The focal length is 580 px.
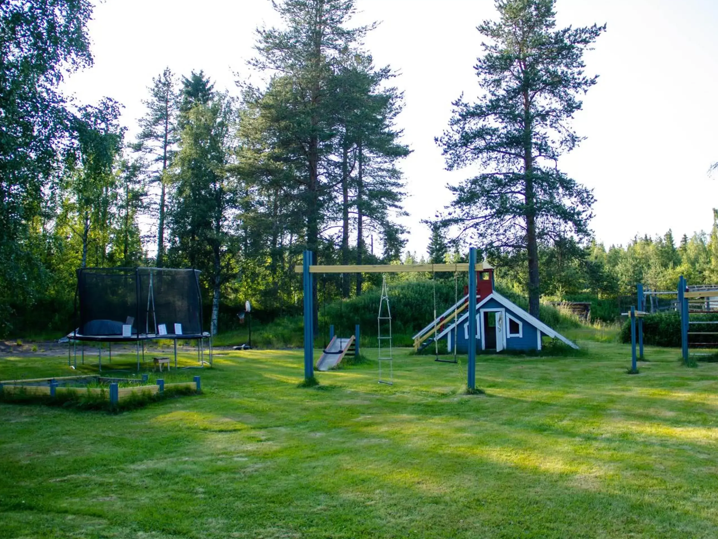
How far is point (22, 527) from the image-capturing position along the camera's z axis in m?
3.91

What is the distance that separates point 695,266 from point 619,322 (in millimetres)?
41419

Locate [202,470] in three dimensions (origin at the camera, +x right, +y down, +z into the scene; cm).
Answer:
(-142, 182, 529)

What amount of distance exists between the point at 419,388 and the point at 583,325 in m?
19.4

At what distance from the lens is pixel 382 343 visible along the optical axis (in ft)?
74.0

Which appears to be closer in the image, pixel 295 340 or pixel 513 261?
pixel 513 261

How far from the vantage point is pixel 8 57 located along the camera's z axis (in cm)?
1166

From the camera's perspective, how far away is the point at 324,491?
4593mm

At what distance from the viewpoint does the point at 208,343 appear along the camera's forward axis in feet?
86.4

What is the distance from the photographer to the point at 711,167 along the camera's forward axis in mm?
17282

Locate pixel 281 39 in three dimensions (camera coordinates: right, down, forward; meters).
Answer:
(-3.33, -9.86, 25.07)

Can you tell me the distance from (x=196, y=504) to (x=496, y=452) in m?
2.92

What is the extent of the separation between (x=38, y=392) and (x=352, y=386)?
519cm

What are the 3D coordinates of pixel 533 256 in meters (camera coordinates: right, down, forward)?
(6.07, -0.44, 19.95)

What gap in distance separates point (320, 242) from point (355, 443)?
1930 centimetres

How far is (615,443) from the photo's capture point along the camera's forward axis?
19.8 feet

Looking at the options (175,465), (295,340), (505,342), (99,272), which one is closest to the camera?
(175,465)

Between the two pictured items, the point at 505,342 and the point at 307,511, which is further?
the point at 505,342

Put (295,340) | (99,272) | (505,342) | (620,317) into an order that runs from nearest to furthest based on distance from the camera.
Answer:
1. (99,272)
2. (505,342)
3. (295,340)
4. (620,317)

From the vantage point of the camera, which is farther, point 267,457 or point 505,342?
point 505,342

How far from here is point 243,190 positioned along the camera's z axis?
2914 cm

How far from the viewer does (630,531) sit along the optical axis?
12.1ft

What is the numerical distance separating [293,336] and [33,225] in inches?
449
